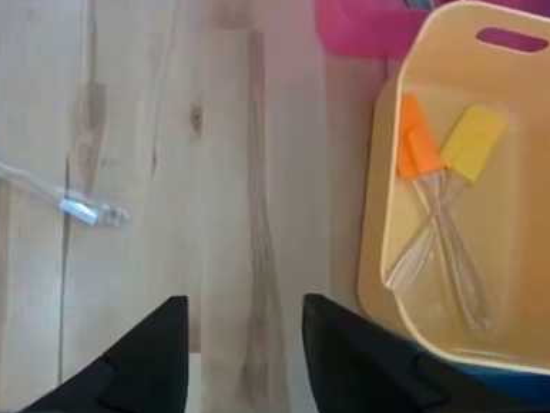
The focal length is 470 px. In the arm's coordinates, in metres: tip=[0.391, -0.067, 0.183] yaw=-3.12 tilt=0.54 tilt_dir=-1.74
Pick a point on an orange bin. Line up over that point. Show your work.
Orange bin: at (510, 295)
Spot straight below the gripper: (193, 321)
Error right in the image ≈ 0.223 m
Error up in the image ≈ 0.017 m
Image right, in the arm's axes = (cos(yaw), sin(yaw)) = (cos(-3.12), sin(-3.12)) = (-1.000, -0.022)
Image up, in the arm's axes = (-sin(yaw), cos(yaw)) = (0.022, -1.000)
Move = error right × image right + error up × image up = 0.223 × (-1.000, -0.022) + 0.017 × (0.022, -1.000) = (-0.223, -0.022) m
New position = tip + move = (0.391, -0.067) + (-0.223, -0.022) = (0.168, -0.089) m
Length of the move = √((-0.223)² + (-0.022)²) = 0.224 m
Lined up to begin with (within 0.02 m)? 0.224 ≥ 0.02, so no
